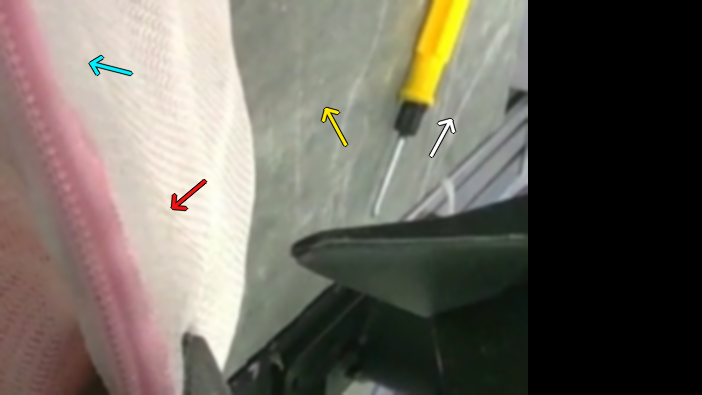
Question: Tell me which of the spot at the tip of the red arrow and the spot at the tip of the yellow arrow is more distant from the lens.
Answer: the spot at the tip of the yellow arrow

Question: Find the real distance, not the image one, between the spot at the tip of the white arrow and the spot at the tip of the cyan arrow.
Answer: about 48.5 cm

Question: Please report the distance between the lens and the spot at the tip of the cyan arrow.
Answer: about 11.6 cm

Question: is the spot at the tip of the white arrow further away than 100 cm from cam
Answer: no

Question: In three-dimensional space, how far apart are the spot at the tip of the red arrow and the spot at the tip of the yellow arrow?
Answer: about 29.7 cm

